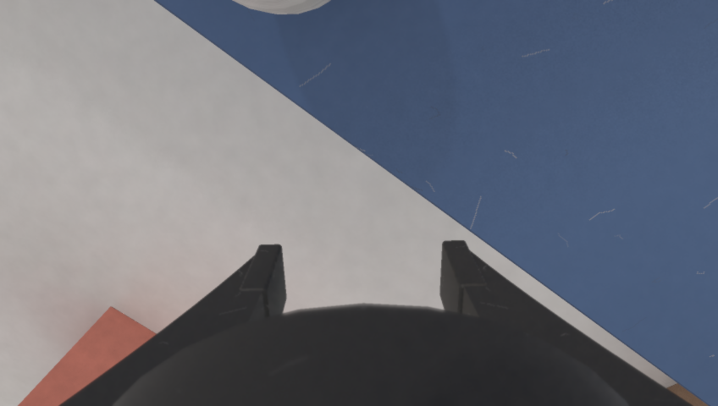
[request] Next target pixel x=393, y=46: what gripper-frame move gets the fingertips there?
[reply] right by 14 mm, up by 55 mm, forward by 91 mm
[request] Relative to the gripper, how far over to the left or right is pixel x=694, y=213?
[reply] right by 147 mm
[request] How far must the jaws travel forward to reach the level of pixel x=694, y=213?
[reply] 74 mm
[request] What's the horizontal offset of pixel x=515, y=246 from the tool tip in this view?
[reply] right by 78 mm
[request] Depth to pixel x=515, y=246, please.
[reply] 231 mm
